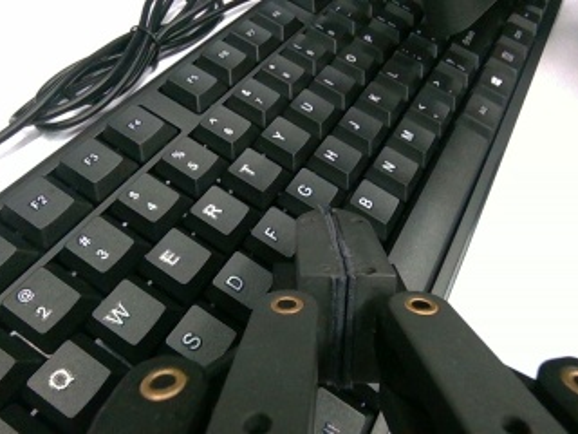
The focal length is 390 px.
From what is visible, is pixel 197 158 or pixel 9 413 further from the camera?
pixel 197 158

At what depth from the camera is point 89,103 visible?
0.493 feet

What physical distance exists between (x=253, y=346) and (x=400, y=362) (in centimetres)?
2.4

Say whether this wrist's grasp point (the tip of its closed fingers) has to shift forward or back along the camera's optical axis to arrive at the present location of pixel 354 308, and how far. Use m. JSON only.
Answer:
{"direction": "back", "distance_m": 0.039}

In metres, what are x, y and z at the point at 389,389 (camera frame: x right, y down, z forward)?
(0.018, 0.031, 0.069)

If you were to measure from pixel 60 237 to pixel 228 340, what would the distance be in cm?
5.6

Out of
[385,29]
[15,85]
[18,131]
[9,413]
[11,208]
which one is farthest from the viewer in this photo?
[385,29]

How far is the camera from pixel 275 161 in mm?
136

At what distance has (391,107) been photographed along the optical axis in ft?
0.50

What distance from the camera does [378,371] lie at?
0.07m

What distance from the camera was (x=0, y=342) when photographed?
92mm

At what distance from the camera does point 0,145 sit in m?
0.14

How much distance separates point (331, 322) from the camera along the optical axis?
7.4 cm

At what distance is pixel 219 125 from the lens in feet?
0.44

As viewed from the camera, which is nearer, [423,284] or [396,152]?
[423,284]

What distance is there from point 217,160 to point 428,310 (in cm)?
8.4

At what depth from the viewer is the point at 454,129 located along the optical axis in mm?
155

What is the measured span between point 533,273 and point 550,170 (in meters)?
0.06

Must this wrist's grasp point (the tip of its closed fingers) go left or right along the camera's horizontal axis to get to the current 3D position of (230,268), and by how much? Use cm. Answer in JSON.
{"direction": "left", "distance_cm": 2.8}

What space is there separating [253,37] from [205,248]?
97 millimetres

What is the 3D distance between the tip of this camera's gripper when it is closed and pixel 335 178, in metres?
0.03

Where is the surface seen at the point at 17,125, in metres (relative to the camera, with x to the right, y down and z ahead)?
(-0.092, -0.031, 0.133)

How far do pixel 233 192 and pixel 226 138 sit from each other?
0.064ft

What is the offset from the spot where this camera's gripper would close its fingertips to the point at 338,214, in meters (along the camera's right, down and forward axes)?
(0.001, -0.007, -0.015)

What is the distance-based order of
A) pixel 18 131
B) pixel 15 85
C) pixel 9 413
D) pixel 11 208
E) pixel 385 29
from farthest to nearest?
1. pixel 385 29
2. pixel 15 85
3. pixel 18 131
4. pixel 11 208
5. pixel 9 413

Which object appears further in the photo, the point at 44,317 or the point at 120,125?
the point at 120,125

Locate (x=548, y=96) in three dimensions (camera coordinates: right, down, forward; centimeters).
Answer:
(13.9, -6.4, 20.7)
